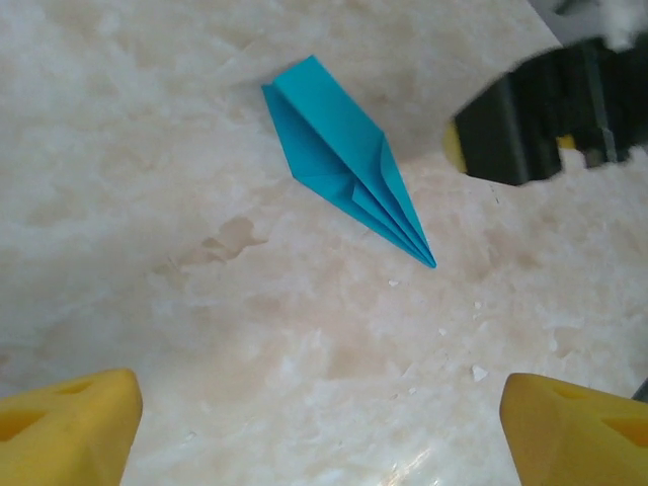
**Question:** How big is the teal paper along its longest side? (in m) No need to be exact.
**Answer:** Approx. 0.19m

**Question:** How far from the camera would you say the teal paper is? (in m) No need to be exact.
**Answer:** Approx. 0.30m

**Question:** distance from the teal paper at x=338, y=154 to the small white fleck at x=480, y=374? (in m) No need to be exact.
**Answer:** Approx. 0.20m

